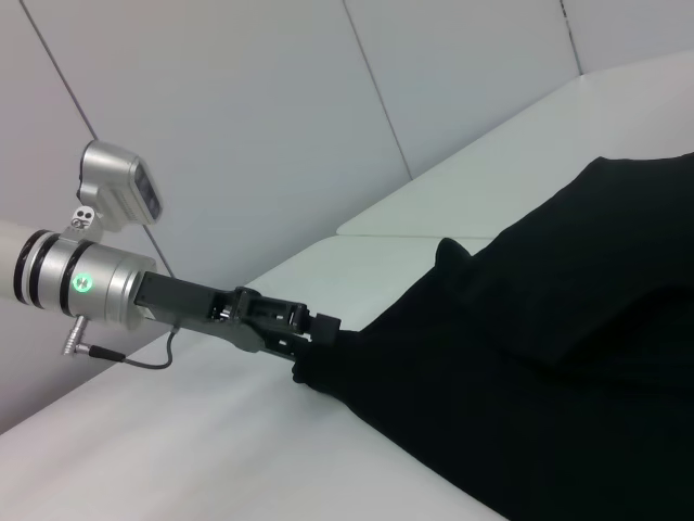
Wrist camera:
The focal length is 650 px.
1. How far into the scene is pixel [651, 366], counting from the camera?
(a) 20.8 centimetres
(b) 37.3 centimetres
b
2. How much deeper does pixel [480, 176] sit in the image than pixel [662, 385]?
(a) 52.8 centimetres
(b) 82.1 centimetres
a
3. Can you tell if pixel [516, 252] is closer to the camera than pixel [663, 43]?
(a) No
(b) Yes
b
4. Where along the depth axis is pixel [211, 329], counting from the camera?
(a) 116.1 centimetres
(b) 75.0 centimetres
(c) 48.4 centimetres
c
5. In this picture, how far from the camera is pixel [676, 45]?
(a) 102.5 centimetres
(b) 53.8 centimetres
a
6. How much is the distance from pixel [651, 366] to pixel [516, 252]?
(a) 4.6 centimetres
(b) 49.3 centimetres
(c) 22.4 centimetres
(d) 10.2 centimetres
c
